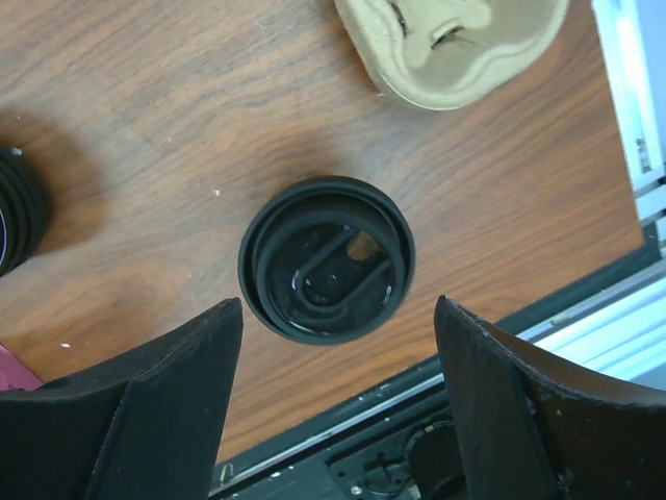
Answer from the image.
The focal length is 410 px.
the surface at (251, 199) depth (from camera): 11.1 in
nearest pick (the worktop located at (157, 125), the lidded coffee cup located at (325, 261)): the lidded coffee cup
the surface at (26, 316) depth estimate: 11.4 in
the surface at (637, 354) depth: 14.9 in
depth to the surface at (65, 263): 11.0 in
